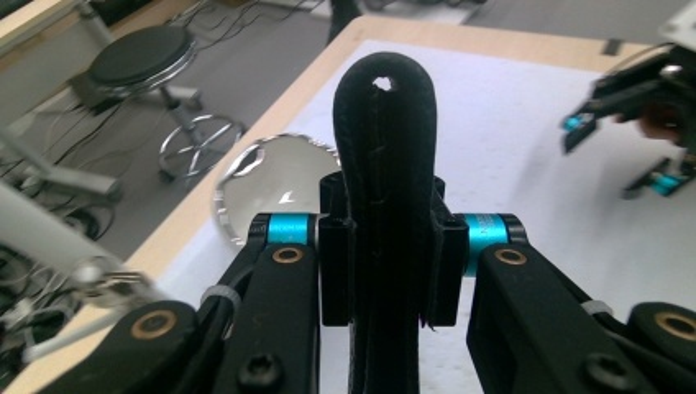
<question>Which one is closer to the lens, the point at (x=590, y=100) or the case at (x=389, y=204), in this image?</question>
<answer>It's the case at (x=389, y=204).</answer>
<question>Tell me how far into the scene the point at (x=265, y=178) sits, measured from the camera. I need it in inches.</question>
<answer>About 14.6 in from the camera.</answer>
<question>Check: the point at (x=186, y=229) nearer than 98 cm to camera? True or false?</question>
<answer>True</answer>
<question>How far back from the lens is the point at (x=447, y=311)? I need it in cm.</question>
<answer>Close to 8.6 cm.</answer>
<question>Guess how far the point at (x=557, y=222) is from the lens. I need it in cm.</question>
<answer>Depth: 36.7 cm.</answer>
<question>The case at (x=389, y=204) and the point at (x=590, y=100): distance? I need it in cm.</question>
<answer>Approximately 33.6 cm.</answer>
